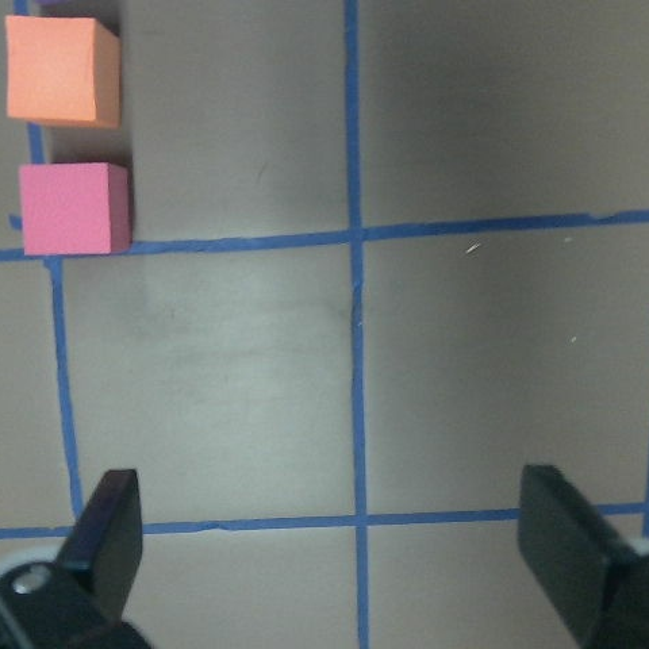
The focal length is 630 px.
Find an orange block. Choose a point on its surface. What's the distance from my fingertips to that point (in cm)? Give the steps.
Where the fingertips would meet: at (329, 476), depth ≈ 15.9 cm
Orange block: at (64, 60), depth ≈ 40.5 cm
Forward = object depth − fingertip depth = 40.5 − 15.9 = 24.6 cm
Right of the fingertips ≈ -15.3 cm
Down from the fingertips ≈ -20.7 cm
Distance = √(forward² + right² + down²) = √(24.6² + (-15.3)² + (-20.7)²) = 35.6 cm
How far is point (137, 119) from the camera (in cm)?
46.7
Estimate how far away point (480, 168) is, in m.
0.468
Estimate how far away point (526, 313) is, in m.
0.491
